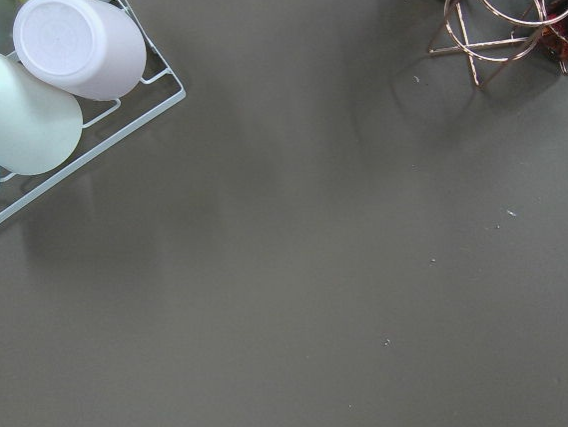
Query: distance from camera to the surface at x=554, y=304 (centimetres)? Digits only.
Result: 41.7
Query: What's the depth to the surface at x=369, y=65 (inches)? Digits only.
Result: 17.7
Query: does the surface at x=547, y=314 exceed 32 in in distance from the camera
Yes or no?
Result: no
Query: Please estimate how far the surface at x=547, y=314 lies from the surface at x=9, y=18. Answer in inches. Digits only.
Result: 20.5
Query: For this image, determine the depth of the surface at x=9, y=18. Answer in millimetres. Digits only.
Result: 369
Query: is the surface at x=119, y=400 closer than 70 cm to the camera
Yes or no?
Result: yes
